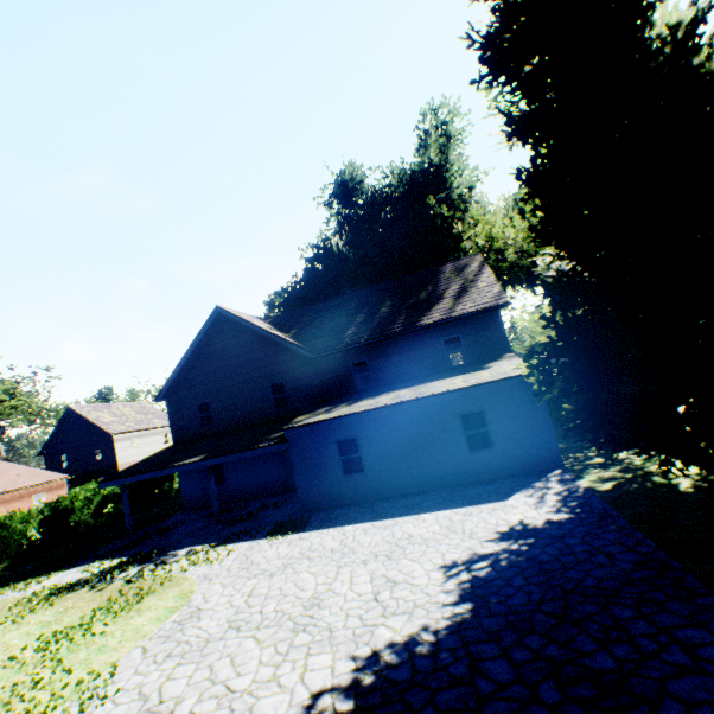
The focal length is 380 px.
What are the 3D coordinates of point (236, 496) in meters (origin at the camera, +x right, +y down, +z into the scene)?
(-6.95, 8.10, 21.96)

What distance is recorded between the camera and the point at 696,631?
457 cm

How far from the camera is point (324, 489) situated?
15.4 meters

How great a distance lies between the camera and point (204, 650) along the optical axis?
680cm

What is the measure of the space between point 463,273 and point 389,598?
19176mm

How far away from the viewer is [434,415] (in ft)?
47.4

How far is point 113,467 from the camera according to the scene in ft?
141

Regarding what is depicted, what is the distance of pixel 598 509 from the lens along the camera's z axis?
29.0 feet

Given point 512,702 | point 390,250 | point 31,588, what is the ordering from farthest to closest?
1. point 390,250
2. point 31,588
3. point 512,702

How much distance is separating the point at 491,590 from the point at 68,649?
8.99 metres

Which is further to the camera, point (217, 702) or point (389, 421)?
point (389, 421)

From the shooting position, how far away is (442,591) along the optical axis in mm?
6881

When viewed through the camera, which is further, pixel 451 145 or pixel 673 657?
pixel 451 145

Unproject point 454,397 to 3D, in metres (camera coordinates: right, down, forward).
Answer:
(3.71, 1.55, 14.23)

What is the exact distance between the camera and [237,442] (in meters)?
18.1

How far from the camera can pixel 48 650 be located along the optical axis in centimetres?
830

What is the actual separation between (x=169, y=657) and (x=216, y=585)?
295cm

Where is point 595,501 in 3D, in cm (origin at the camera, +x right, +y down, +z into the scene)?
(600, 361, 936)

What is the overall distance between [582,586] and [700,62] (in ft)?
32.9

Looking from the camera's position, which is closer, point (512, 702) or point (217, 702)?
point (512, 702)

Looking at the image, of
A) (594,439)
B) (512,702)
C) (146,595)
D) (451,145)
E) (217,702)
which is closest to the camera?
(512,702)

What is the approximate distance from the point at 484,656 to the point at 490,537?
12.9 feet

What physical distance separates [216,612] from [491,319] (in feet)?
53.4
